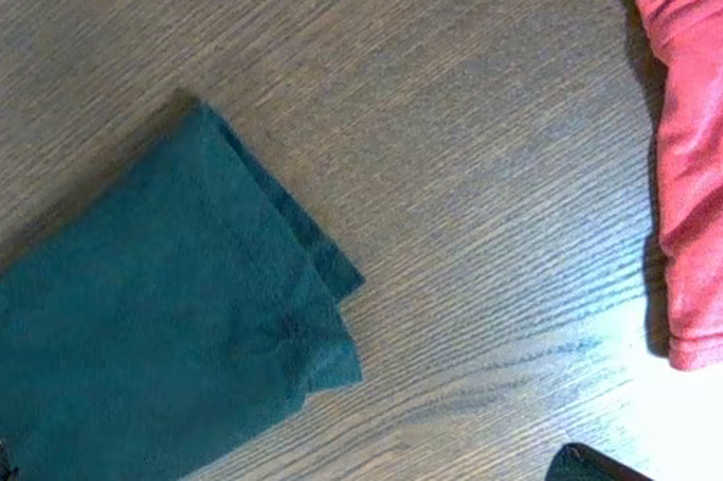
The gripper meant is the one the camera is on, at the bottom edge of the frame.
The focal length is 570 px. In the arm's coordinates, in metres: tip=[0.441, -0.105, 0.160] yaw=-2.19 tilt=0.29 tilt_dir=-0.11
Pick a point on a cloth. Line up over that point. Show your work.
Cloth: at (153, 339)
Where the gripper would land: (334, 274)
Offset right in the picture ≈ -0.085 m
Offset up in the picture ≈ -0.034 m
Picture right, in the arm's axes = (cos(yaw), sin(yaw)) = (cos(-2.19), sin(-2.19)) = (-0.580, -0.814)
Picture up, in the arm's axes = (-sin(yaw), cos(yaw)) = (0.814, -0.580)
Move = offset right × picture right + offset up × picture up = -0.085 × (-0.580, -0.814) + (-0.034) × (0.814, -0.580) = (0.022, 0.089) m
New position = tip + move = (0.441, -0.105) + (0.022, 0.089) = (0.463, -0.016) m
Distance to move = √(0.022² + 0.089²) = 0.092 m
Lined up already (within 0.02 m)? 0.092 ≥ 0.02, so no
